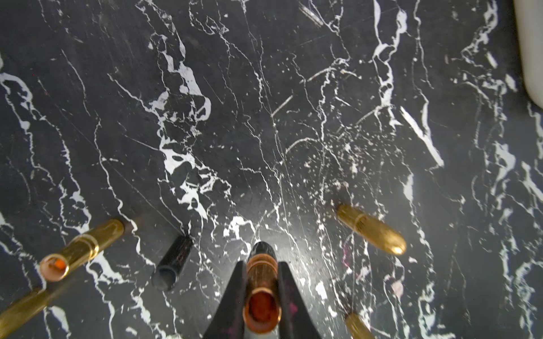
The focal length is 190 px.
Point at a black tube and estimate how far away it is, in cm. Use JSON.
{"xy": [168, 270], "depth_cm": 14.2}
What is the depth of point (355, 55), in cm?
18.8
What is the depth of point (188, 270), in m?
0.187
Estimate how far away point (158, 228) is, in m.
0.181
